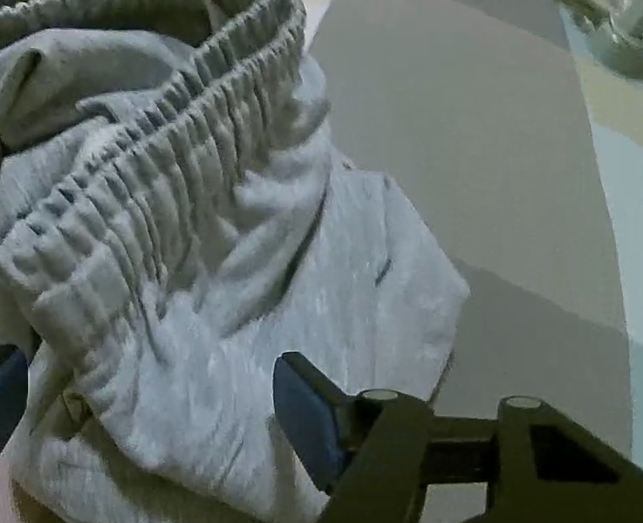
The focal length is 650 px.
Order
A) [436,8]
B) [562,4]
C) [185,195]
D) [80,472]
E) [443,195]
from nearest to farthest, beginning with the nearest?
[80,472]
[185,195]
[443,195]
[436,8]
[562,4]

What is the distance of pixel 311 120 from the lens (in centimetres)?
23.3

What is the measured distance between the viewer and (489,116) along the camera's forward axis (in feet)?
1.521

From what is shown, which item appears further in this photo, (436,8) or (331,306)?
(436,8)

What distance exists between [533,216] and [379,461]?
0.345 m

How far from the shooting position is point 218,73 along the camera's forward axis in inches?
7.79

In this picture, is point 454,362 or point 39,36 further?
point 454,362

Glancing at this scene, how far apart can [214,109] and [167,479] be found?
0.106 m

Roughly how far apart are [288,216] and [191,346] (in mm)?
57

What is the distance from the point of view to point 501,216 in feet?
1.264

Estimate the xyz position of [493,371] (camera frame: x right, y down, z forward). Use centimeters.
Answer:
(8.4, 5.2, 30.2)

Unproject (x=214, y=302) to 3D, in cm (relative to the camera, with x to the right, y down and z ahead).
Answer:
(-3.2, 1.2, 19.4)

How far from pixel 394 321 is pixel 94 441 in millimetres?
124

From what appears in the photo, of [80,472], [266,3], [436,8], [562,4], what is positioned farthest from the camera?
[562,4]

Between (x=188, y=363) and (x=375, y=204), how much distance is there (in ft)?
0.384

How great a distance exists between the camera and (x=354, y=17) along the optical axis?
50.7cm

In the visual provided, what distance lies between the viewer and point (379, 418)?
0.299 feet

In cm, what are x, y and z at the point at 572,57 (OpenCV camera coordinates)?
(26.6, -19.6, 60.5)

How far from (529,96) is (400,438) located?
0.479m

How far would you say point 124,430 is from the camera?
15.2 centimetres

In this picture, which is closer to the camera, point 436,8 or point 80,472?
point 80,472

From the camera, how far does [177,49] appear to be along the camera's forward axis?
0.696ft

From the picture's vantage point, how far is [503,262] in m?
0.357
